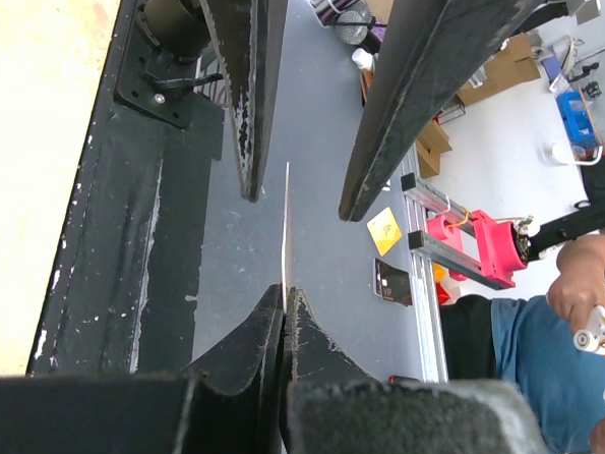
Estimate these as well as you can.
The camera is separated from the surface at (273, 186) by 45.6 cm.
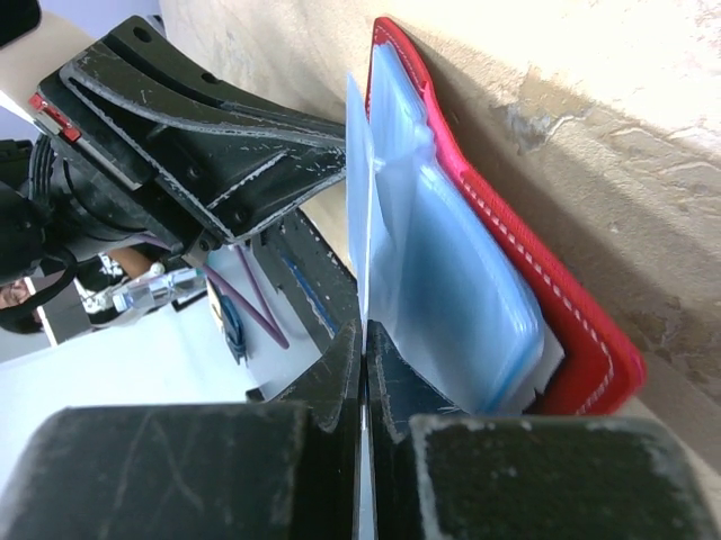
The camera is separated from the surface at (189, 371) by 272.0 cm.
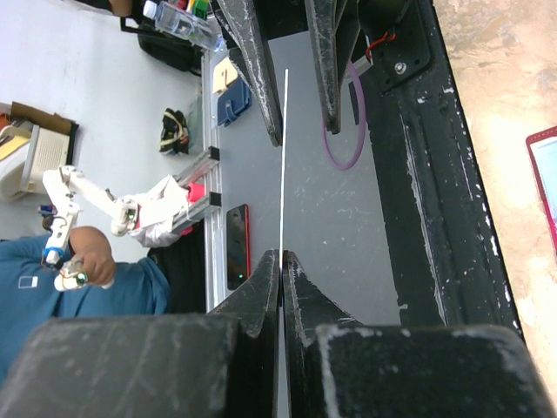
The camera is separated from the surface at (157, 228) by 90.1 cm.
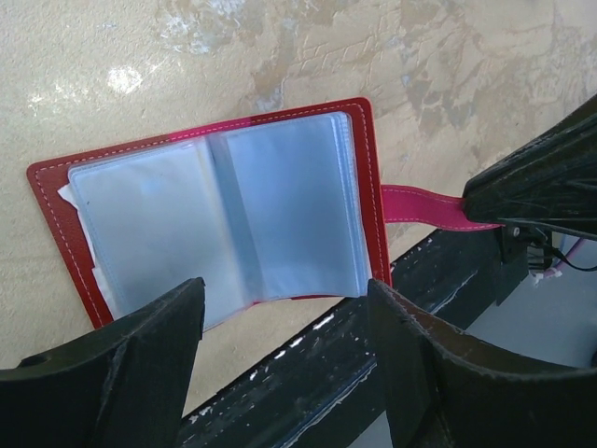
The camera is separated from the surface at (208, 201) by 17.9 cm.
